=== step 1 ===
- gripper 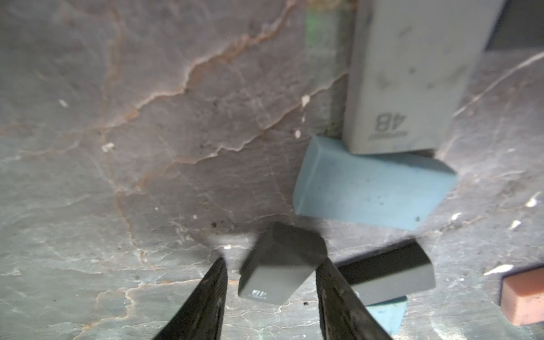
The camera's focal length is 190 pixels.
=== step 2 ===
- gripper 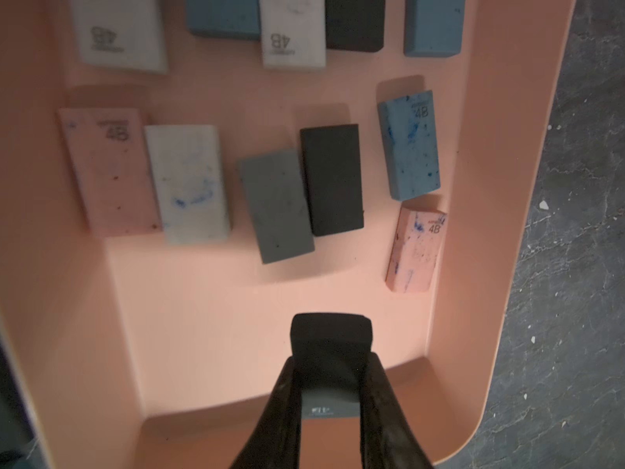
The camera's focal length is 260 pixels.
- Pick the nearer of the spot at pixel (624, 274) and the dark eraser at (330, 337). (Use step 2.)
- The dark eraser at (330, 337)
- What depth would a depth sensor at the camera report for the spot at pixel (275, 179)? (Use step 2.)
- Roughly 107 mm
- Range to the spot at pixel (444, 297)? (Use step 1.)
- Roughly 117 mm
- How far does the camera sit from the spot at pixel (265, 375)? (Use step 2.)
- Roughly 150 mm
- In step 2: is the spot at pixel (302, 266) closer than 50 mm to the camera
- No
